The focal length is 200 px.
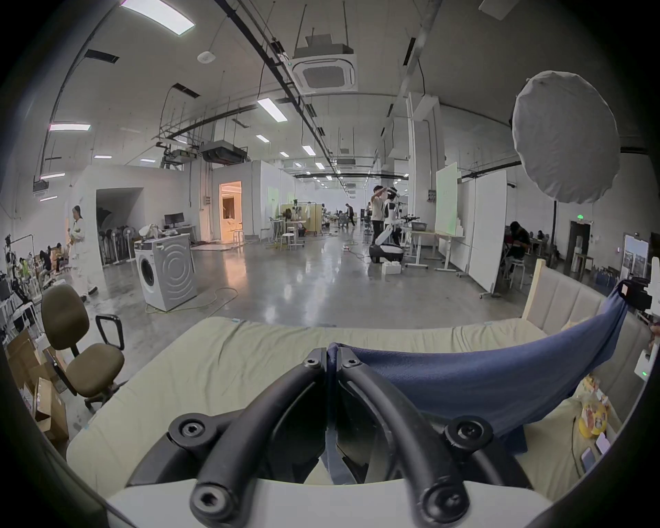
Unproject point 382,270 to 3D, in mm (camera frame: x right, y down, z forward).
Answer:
(916, 97, 3405)

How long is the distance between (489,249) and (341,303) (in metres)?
2.31

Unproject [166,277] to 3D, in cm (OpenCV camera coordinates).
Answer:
(-182.9, 14.1, 168.4)

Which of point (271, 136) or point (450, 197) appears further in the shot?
point (271, 136)

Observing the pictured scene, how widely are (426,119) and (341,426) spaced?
6837mm

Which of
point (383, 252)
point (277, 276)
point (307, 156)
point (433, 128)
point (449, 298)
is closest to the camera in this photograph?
point (449, 298)

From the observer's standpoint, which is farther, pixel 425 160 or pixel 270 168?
pixel 270 168

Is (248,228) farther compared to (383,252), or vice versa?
(248,228)

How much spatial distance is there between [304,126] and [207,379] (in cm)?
699.4

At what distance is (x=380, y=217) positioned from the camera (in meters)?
4.00

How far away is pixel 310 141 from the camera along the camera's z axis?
617.5cm

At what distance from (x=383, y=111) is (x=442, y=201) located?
3.89 m

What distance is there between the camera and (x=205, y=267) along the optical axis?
3659 millimetres

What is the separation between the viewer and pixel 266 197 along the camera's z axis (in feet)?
21.10

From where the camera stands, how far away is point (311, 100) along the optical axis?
4.64 meters

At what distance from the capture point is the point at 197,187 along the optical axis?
5.46 metres

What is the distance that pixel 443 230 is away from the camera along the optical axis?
359.3 cm

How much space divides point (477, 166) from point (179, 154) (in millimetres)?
10118

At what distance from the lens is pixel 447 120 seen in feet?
15.07

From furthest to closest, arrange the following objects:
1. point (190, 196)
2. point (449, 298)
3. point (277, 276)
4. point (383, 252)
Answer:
point (190, 196)
point (383, 252)
point (277, 276)
point (449, 298)

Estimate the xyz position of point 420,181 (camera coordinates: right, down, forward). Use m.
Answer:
(2.573, -2.382, 4.904)

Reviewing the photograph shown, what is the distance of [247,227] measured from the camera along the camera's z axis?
6.46 meters

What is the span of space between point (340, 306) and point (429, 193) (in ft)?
15.10
